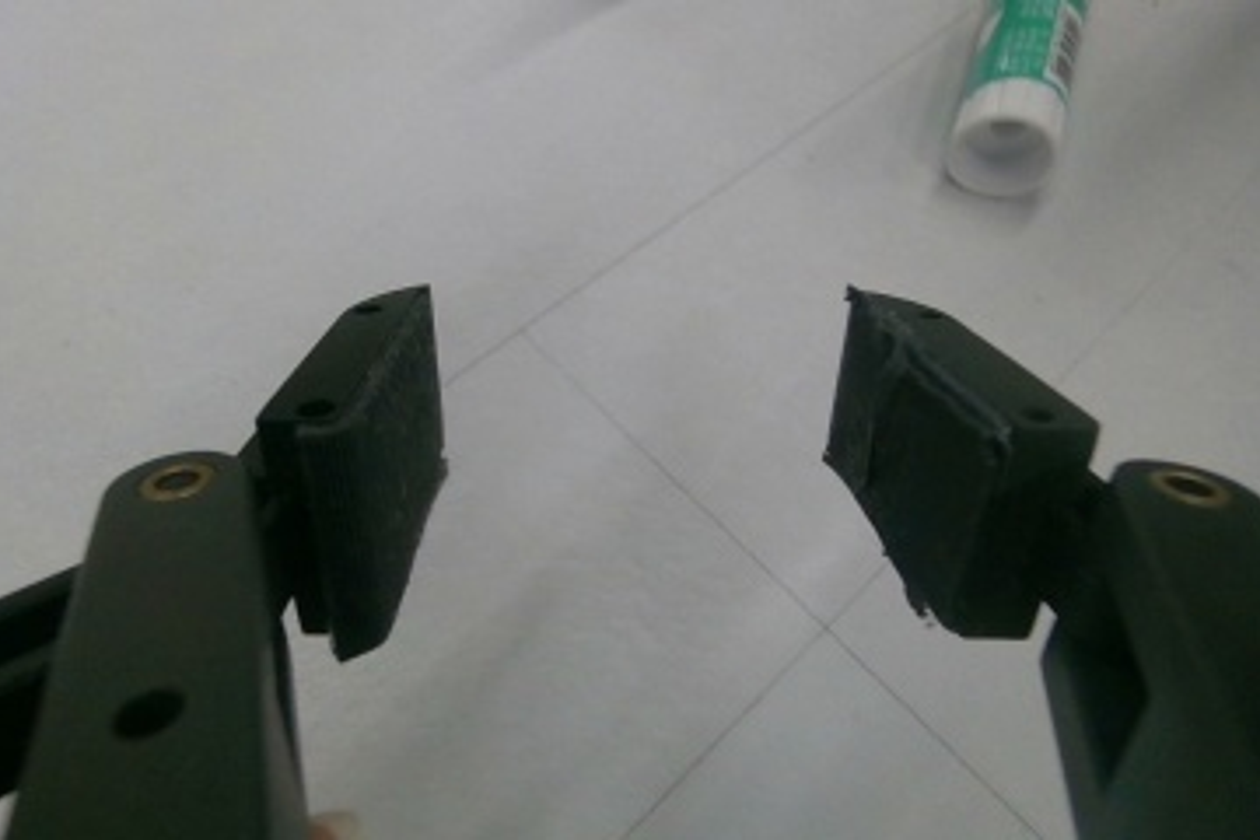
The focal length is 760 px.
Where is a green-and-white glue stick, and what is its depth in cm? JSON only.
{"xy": [1013, 113], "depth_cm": 17.9}
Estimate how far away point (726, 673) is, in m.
0.143
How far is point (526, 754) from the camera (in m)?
0.136
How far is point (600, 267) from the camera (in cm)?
18.8
